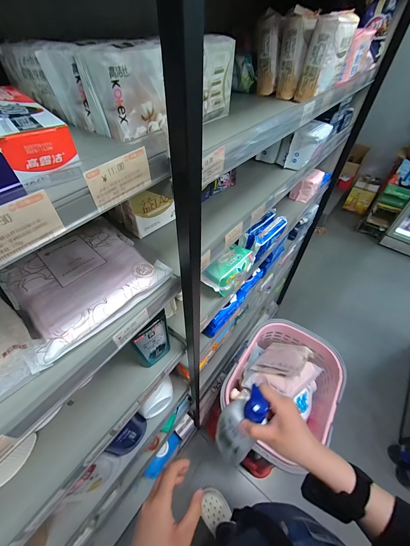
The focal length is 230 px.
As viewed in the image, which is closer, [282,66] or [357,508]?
[357,508]

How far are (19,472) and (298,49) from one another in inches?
33.59

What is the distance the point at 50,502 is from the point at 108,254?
1.223 feet

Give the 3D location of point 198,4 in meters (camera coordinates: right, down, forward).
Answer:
(-0.004, -0.156, 0.134)

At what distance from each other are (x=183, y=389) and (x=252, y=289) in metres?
0.38

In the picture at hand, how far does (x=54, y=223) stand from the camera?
0.15 metres

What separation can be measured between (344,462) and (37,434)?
19.60 inches

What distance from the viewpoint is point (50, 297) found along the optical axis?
0.29 m

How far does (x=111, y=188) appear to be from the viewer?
0.573 ft

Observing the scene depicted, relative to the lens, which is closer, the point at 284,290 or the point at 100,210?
the point at 100,210

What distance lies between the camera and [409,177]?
1.86 m

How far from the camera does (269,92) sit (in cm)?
47.2

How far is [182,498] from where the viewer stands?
105.3cm

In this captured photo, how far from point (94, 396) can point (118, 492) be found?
0.46m

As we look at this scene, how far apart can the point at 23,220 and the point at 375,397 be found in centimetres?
184.6

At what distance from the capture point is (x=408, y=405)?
4.201 feet

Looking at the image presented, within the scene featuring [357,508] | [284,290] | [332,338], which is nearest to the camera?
[357,508]

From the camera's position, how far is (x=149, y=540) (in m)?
0.28

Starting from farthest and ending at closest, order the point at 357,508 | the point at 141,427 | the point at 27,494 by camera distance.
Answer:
the point at 141,427 → the point at 27,494 → the point at 357,508

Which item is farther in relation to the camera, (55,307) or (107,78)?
(55,307)

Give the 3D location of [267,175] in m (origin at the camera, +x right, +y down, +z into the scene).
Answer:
(0.154, -0.241, 0.570)

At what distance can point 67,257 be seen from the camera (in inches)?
13.41

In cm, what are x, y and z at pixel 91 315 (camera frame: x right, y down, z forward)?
(-13.5, 5.1, 27.5)
